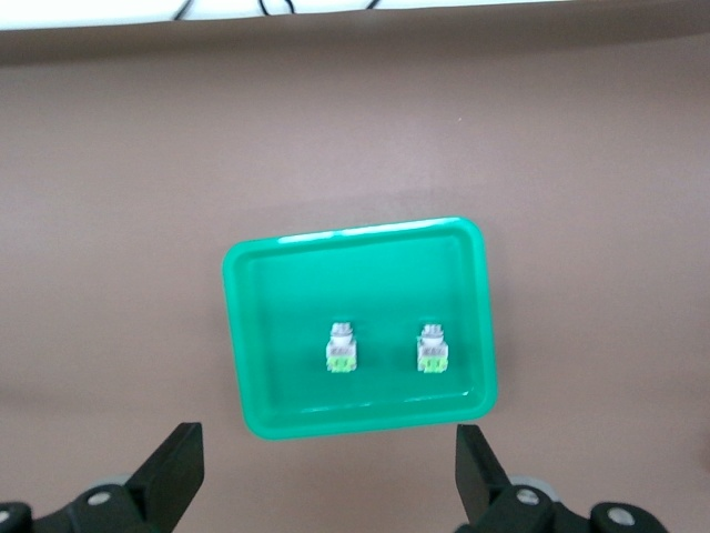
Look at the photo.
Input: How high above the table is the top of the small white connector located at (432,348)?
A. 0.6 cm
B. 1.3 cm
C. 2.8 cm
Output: C.
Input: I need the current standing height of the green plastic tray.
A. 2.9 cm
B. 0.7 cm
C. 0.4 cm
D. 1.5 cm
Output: A.
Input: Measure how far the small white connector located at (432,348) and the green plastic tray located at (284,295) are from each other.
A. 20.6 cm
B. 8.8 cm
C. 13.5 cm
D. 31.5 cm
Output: A.
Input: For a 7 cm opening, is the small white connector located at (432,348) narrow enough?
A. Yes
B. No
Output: A.
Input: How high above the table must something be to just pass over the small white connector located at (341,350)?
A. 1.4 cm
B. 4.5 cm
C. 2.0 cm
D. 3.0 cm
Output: D.
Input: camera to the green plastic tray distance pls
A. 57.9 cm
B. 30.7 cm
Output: A.
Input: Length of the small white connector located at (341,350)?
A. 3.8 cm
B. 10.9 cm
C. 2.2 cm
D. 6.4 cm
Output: D.
